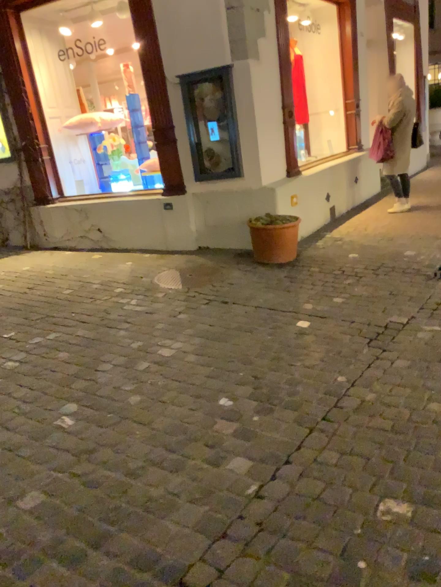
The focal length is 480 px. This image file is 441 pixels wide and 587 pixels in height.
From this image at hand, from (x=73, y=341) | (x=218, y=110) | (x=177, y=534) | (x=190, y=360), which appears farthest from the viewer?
(x=218, y=110)

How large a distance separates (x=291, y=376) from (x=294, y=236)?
7.50 ft

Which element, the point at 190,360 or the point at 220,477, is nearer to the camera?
the point at 220,477

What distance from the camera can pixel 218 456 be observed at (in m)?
2.06

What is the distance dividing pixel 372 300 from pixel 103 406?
2091 mm

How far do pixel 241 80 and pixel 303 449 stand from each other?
3836mm

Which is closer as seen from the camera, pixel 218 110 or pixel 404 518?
pixel 404 518

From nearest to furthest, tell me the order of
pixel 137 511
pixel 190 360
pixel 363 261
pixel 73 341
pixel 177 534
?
pixel 177 534
pixel 137 511
pixel 190 360
pixel 73 341
pixel 363 261

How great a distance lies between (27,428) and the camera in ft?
7.82

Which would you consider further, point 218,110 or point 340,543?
point 218,110

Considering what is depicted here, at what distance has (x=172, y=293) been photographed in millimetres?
4129

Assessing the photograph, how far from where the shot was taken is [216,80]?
15.6 feet

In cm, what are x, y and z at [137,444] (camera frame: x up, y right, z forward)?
(-72, -37, 218)

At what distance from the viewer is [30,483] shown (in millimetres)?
2002

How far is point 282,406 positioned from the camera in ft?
7.84

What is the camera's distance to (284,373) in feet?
8.82

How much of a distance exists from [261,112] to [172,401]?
3409 mm

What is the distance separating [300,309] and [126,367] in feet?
4.42

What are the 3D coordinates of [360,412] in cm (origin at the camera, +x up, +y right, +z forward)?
(-59, 67, 226)

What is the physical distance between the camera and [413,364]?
262 cm

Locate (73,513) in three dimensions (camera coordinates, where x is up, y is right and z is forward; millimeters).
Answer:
(-863, -555, 1821)

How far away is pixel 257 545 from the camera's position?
160cm

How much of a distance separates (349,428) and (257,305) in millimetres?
1636
